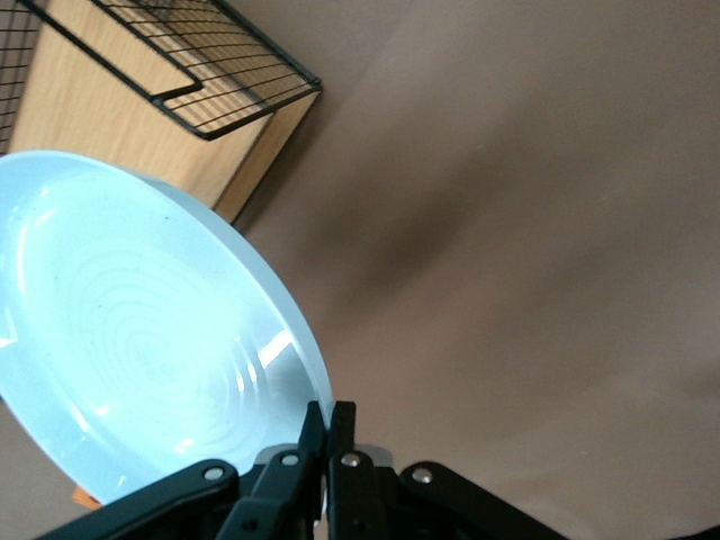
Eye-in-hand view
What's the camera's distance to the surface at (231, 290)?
16.1 centimeters
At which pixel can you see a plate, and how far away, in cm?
(136, 336), 19.2 centimeters
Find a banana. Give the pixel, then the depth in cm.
This image doesn't seem to have a banana in it.
